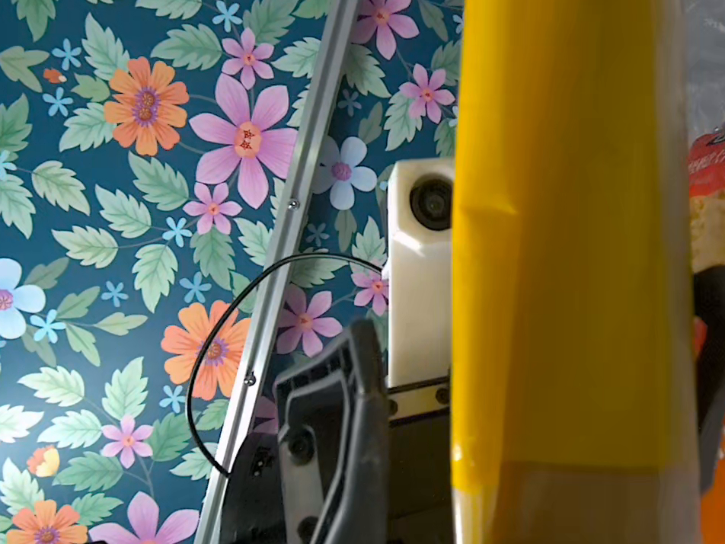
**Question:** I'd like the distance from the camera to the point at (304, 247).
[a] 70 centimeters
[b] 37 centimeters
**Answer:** a

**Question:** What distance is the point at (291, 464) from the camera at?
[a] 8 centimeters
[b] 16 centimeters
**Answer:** b

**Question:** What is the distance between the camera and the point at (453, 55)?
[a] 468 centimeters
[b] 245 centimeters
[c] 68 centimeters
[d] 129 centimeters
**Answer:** c

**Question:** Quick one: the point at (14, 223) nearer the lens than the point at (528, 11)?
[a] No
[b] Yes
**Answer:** a

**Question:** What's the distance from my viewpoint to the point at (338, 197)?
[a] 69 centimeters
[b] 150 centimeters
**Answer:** a

